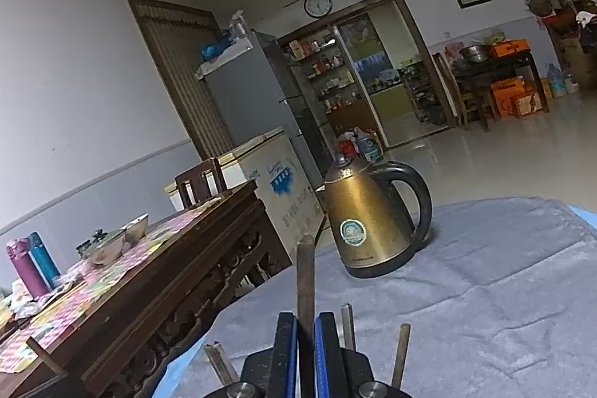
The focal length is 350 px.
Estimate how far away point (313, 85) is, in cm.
462.5
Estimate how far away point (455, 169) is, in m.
2.79
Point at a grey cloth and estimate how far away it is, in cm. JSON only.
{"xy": [535, 324], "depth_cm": 36.3}
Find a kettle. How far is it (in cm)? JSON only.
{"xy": [376, 236], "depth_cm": 63.8}
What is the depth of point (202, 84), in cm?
305.8
